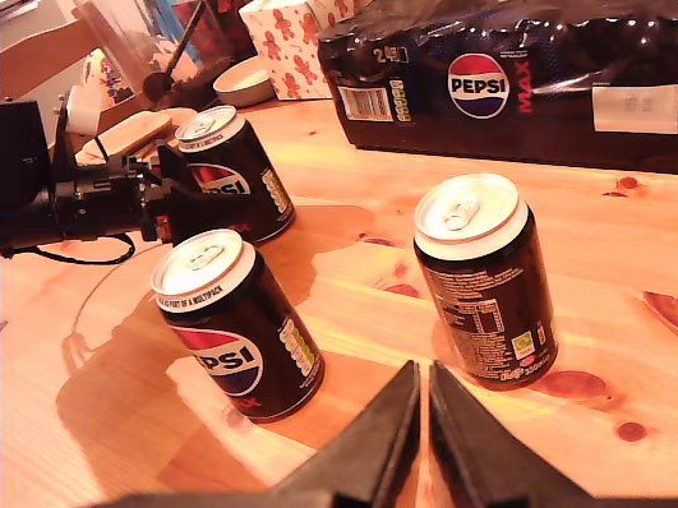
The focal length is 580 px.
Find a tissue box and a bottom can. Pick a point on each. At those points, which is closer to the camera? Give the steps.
Tissue box: at (285, 27), depth ≈ 69.6 cm
Bottom can: at (220, 298), depth ≈ 30.7 cm
Compare the depths: 30.7 < 69.6
Answer: bottom can
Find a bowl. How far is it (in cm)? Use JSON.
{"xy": [243, 87], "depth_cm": 80.2}
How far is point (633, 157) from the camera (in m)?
0.444
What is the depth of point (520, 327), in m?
0.303
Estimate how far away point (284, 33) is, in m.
0.703
